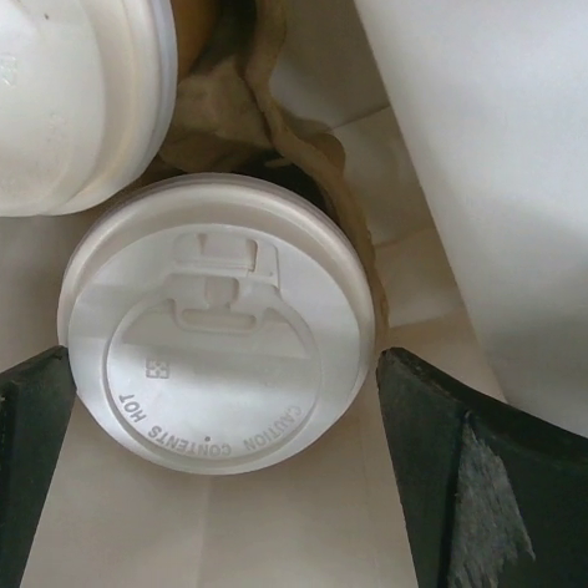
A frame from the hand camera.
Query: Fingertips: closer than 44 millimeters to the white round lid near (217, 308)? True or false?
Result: true
